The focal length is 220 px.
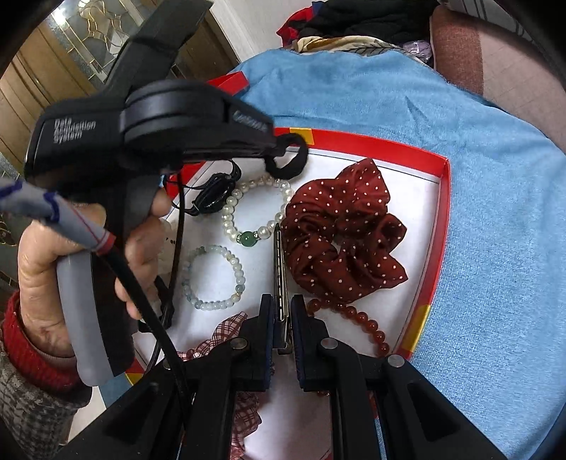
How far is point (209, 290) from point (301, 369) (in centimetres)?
11.1

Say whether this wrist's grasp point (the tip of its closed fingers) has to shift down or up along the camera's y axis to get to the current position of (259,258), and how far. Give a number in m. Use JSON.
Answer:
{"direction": "up", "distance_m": 0.027}

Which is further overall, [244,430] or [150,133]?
[244,430]

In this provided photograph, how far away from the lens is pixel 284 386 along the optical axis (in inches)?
4.38

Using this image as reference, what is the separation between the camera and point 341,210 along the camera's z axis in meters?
0.13

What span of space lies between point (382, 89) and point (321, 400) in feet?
1.15

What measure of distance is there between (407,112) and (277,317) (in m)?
0.25

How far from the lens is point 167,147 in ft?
0.21

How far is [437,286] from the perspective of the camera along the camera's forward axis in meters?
0.11

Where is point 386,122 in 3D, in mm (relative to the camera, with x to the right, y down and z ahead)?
(118, -134, 190)

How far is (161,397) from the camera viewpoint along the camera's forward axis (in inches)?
1.76

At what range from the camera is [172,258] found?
183mm

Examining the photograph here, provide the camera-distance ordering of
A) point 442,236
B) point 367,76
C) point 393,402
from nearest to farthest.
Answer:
1. point 393,402
2. point 442,236
3. point 367,76

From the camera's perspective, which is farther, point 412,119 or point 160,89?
point 412,119

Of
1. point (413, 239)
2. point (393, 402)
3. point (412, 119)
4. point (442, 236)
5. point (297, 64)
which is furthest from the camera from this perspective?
point (297, 64)

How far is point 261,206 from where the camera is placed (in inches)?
7.12

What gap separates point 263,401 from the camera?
4.33 inches

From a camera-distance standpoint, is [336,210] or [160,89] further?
[336,210]

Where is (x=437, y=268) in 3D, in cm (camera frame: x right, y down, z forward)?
(8.4, 1.3, 9.3)

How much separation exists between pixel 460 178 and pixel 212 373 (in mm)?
220

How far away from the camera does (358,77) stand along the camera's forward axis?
0.25 metres

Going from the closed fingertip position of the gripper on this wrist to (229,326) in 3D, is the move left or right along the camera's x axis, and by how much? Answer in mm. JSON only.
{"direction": "left", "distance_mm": 29}

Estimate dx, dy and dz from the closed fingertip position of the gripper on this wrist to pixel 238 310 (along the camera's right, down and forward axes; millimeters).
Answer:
(-29, 9, 13)

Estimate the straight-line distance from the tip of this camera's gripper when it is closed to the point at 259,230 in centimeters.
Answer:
6.2

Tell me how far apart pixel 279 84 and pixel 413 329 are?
41.6cm

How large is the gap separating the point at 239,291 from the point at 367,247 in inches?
3.56

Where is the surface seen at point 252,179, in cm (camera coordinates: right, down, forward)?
(-2.5, -6.2, 20.0)
